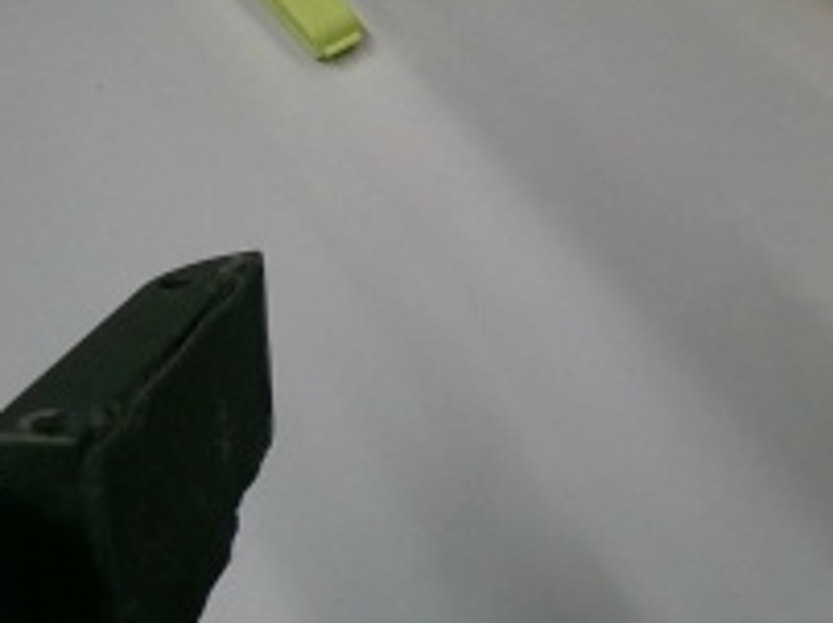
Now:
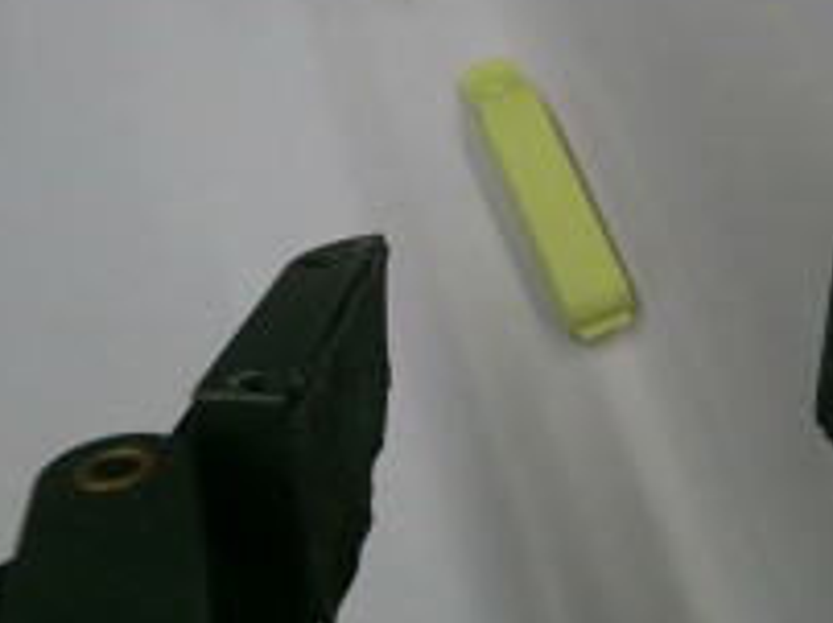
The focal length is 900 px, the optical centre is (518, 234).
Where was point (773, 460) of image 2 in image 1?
[486, 102]
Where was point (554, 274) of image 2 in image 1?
[290, 16]
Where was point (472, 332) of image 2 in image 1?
[240, 81]
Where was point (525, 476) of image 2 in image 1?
[298, 153]
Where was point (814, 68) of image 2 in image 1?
out of view
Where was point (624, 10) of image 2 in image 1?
out of view
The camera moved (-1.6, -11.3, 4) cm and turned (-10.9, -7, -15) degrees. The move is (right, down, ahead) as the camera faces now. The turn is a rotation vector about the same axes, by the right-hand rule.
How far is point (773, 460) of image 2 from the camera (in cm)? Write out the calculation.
Match in image 1: (486, 102)
Lens distortion: small
With the camera's turn undone = (486, 102) rotated by (10.9, 7, 15) degrees = (657, -69)
Disparity in y = -69 - 460 = -529 px
Pixels from centre = -69 - 234 = -303 px
Depth = (focal length * move down - pixels from centre * move ahead) / disparity = (900 * (-11.3) - (-303) * 4) / (-529) = (-10170 - (-1212)) / (-529) = -8958 / (-529) = 16.9 cm
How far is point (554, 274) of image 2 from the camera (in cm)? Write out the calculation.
Match in image 1: (290, 16)
Lens distortion: small
With the camera's turn undone = (290, 16) rotated by (10.9, 7, 15) degrees = (481, -210)
Disparity in y = -210 - 274 = -484 px
Pixels from centre = -210 - 234 = -444 px
Depth = (focal length * move down - pixels from centre * move ahead) / disparity = (900 * (-11.3) - (-444) * 4) / (-484) = (-10170 - (-1776)) / (-484) = -8394 / (-484) = 17.3 cm
